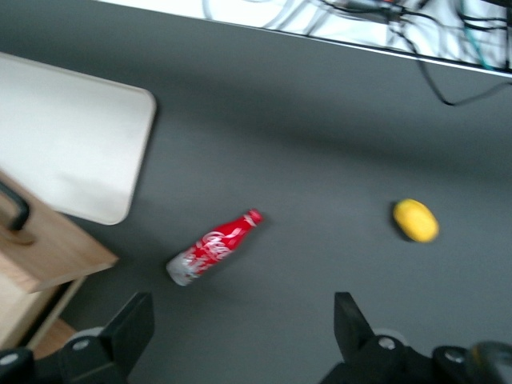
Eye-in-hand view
**Question:** How wide does the hand have to open to take the red bottle, in cm? No need to be exact. Return JSON.
**Answer:** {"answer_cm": 5}

**Question:** Determine the length of the red bottle. (Unit: cm) No need to be exact. Return JSON.
**Answer:** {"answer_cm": 19}

**Question:** Of the handle located at 18,222 and the red bottle, which has the smaller depth? Return JSON.
**Answer:** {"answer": "handle"}

